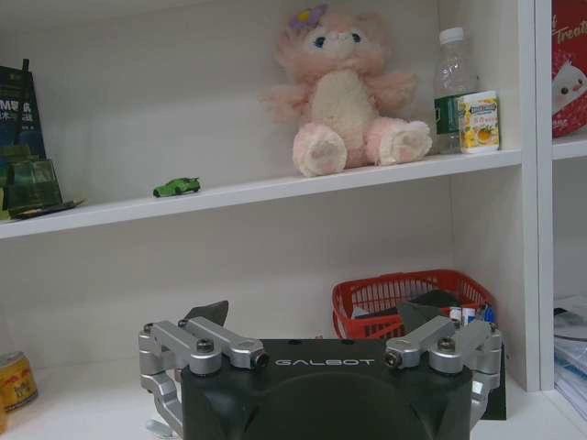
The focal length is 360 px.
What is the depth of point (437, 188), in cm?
69.8
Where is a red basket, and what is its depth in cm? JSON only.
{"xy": [404, 293], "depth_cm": 72.8}
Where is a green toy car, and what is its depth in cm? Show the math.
Pixel: (176, 188)
Opposite edges: (153, 190), (200, 183)
Apparent size = √((200 − 153)² + (190 − 183)²) = 48 px
Real size ≈ 7.7 cm
Depth = focal length × real size / apparent size = 360 × 7.7 / 48 = 57.8 cm
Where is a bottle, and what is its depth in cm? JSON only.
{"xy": [454, 92], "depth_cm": 52.5}
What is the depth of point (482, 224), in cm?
58.3
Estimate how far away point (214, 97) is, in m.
0.68
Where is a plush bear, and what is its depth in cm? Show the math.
Pixel: (344, 92)
Opposite edges: (269, 108), (406, 73)
Apparent size = √((406 − 269)² + (108 − 73)²) = 141 px
Real size ≈ 22.2 cm
Depth = focal length × real size / apparent size = 360 × 22.2 / 141 = 56.7 cm
